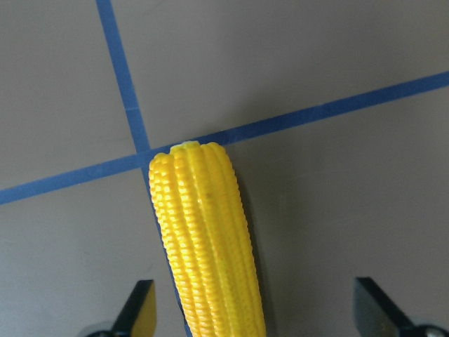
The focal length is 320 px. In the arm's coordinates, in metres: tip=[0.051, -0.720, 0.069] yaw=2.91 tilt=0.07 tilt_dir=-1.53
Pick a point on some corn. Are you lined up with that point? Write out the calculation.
Corn: at (195, 194)
Spot straight below the gripper: (248, 266)
Gap right in the image: about -0.029 m
Gap up in the image: about 0.044 m
Image right, in the arm's axes = (cos(yaw), sin(yaw)) = (cos(2.91), sin(2.91)) = (-0.973, 0.230)
Image up, in the arm's axes = (-sin(yaw), cos(yaw)) = (-0.230, -0.973)
Move = gap right * image right + gap up * image up = -0.029 * (-0.973, 0.230) + 0.044 * (-0.230, -0.973) = (0.018, -0.049) m
Goal = tip + move = (0.051, -0.720) + (0.018, -0.049) = (0.069, -0.769) m
Length of the move = sqrt(0.018^2 + (-0.049)^2) = 0.052 m
Lined up (within 0.02 m)? 0.052 >= 0.02, so no
